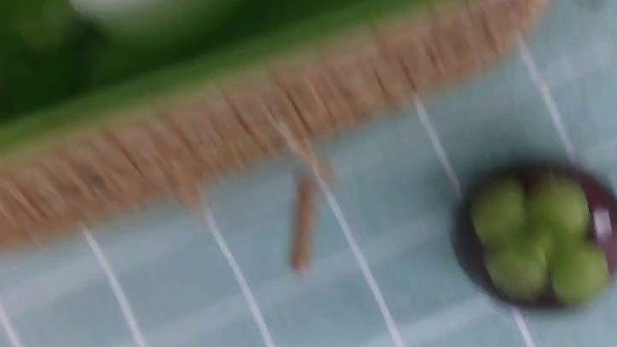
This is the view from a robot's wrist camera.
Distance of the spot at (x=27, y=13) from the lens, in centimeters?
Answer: ~29.3 centimeters.
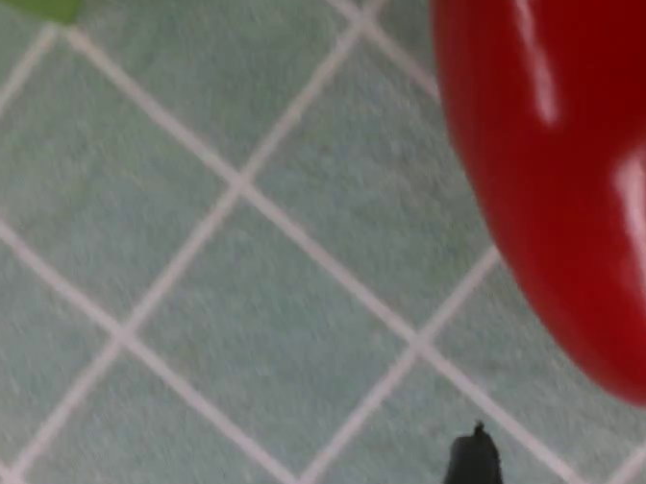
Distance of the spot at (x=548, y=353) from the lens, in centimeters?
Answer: ~17.1 centimeters.
